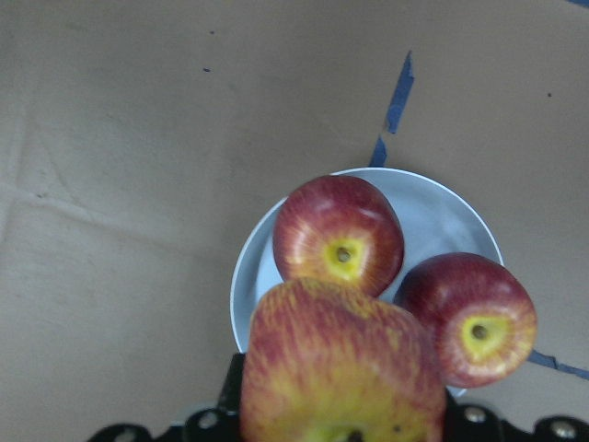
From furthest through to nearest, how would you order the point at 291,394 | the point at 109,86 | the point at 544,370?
the point at 544,370
the point at 109,86
the point at 291,394

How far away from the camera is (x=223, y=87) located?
11.26 inches

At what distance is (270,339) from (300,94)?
204 mm

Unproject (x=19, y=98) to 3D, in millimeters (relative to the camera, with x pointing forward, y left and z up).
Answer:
(284, 184, 83)

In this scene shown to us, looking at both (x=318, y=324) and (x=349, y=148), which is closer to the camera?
(x=318, y=324)

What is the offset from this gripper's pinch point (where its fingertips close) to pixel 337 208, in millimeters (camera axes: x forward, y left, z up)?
(66, -10, 65)

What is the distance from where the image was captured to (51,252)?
29.8cm

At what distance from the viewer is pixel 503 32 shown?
0.937 ft

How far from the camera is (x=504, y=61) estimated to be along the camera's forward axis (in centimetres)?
28.8

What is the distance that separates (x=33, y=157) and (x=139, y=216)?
3.19 inches

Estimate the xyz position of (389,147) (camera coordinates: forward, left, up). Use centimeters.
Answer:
(29.3, -6.4, 5.1)

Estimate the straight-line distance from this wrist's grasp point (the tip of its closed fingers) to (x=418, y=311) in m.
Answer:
0.09

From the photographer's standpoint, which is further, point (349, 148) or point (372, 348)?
point (349, 148)

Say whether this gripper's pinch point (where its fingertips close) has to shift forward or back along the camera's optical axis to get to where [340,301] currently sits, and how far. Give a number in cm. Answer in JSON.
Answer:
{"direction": "back", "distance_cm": 3.0}

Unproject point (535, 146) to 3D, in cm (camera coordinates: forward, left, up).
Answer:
(29.5, -16.6, 5.2)

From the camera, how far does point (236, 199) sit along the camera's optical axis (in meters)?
0.29

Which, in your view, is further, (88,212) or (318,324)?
(88,212)

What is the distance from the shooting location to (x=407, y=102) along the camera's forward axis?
290 mm

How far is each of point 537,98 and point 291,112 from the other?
0.17 meters

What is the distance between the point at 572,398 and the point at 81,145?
0.40 meters

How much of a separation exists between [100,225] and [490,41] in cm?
29.3

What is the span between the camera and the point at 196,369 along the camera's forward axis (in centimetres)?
30.9

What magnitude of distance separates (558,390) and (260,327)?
0.977 ft

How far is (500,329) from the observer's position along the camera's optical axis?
23.0 centimetres

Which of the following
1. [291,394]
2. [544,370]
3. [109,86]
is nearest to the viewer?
[291,394]

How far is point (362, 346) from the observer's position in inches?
4.56

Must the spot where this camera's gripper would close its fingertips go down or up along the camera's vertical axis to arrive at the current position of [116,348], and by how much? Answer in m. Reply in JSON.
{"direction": "down", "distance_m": 0.033}
